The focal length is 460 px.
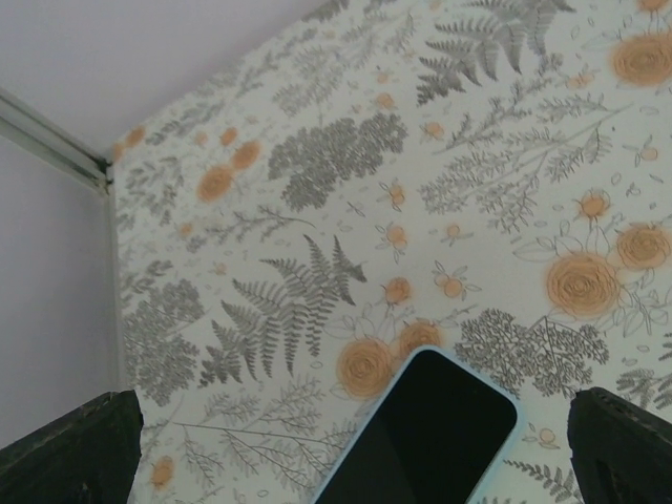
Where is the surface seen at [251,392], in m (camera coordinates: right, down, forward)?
(-0.062, 0.102, 0.333)

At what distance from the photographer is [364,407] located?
0.968ft

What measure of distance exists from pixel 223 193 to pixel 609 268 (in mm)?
321

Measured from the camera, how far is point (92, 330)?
1.496 ft

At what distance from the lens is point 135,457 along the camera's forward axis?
0.095 meters

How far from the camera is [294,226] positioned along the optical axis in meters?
0.378

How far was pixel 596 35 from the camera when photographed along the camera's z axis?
0.333 meters

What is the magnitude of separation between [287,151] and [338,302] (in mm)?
160

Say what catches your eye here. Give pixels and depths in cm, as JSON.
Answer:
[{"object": "light blue case", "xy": [519, 426], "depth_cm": 24.9}, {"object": "metal corner post", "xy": [2, 110], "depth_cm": 46.4}]

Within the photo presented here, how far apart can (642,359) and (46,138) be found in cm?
58.7

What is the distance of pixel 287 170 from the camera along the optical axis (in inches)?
16.00

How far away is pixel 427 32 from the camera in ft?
1.323

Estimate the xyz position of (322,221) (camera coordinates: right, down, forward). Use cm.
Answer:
(-1.0, -2.5, 36.8)

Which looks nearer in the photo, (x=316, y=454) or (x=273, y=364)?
(x=316, y=454)

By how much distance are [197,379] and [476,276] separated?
0.738 ft

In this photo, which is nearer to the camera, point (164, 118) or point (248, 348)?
point (248, 348)

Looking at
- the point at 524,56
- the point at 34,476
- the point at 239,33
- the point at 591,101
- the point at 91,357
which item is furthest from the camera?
the point at 239,33

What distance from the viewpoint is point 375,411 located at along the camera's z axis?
28.2 cm
